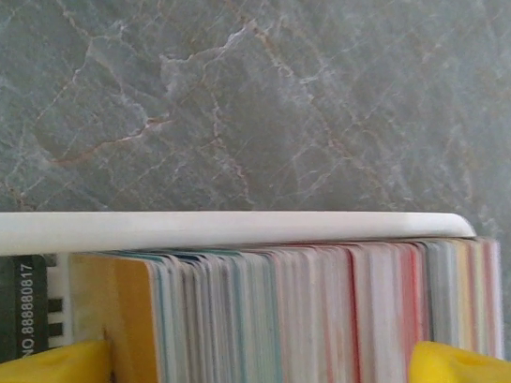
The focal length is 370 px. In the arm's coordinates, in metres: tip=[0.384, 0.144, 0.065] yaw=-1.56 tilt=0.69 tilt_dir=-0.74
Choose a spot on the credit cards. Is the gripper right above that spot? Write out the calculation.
Credit cards: pixel (285, 328)
Going straight down, the gripper lands at: (262, 359)
Gap right in the picture ≈ 0.002 m
Gap up in the picture ≈ 0.009 m
Picture right, in the arm's axes = (cos(yaw), sin(yaw)) = (cos(-1.56), sin(-1.56)) = (0.011, -1.000)
Picture up, in the arm's axes = (-sin(yaw), cos(yaw)) = (1.000, 0.011)
Move = gap right · picture right + gap up · picture up = 0.002 · (0.011, -1.000) + 0.009 · (1.000, 0.011) = (0.009, -0.002) m
Target = tip + move = (0.384, 0.144) + (0.009, -0.002) = (0.393, 0.142) m
Distance to move = √(0.009² + (-0.002)²) = 0.009 m
Lined up (within 0.02 m)? 0.009 < 0.02, so yes
